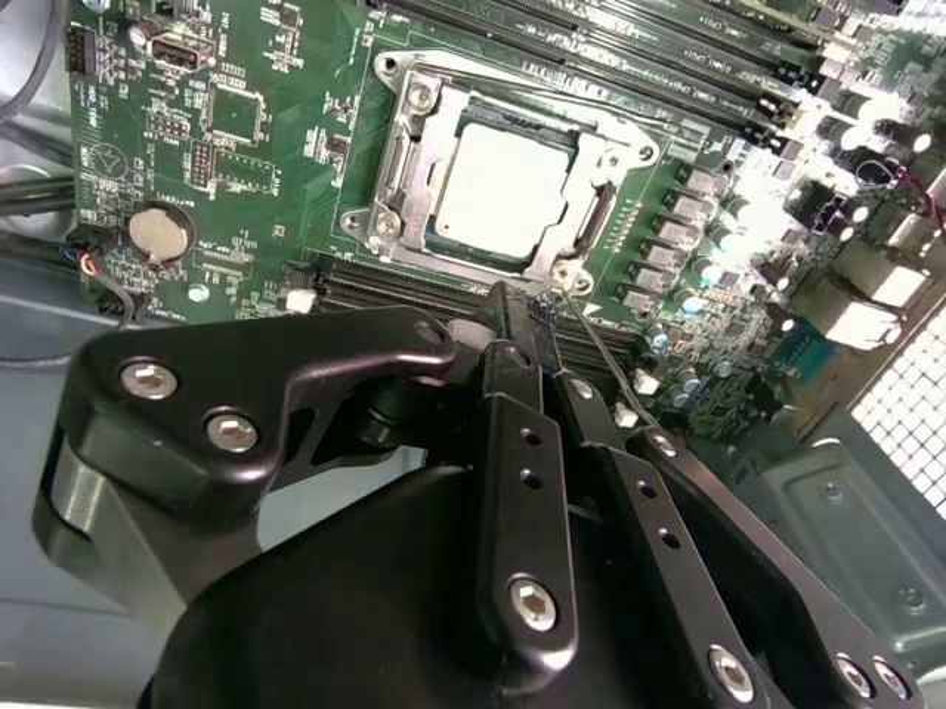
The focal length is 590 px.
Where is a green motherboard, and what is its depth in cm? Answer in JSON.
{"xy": [247, 129], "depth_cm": 19.6}
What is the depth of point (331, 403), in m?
0.096
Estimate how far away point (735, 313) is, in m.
0.251
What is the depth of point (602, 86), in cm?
19.4
